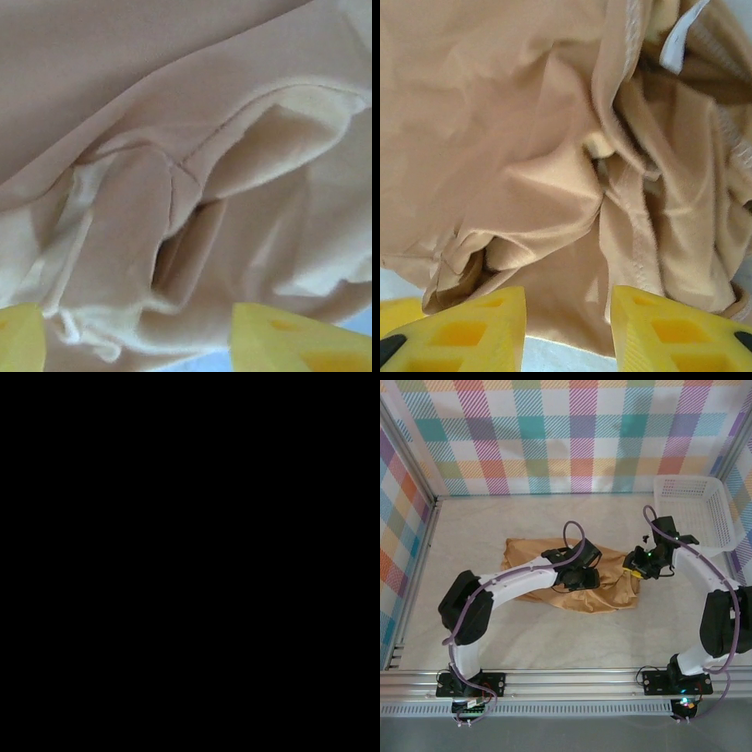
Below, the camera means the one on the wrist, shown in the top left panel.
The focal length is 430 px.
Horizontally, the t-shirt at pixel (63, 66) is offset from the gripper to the left.
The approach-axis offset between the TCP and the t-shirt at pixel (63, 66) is 93 mm.
